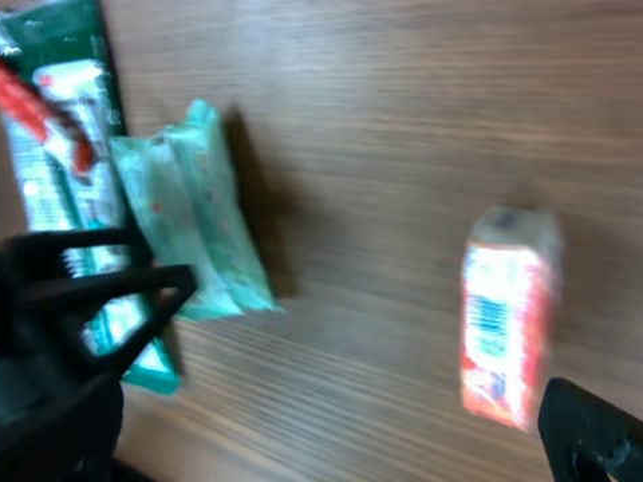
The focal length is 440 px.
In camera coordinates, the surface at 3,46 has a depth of 32.0 cm.
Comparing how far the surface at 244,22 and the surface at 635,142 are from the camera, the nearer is the surface at 635,142.
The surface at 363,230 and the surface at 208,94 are 12.2 cm apart.
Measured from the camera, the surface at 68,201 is 34.1 cm away.
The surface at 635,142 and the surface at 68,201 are 36.4 cm apart.
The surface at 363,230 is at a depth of 23.2 cm.
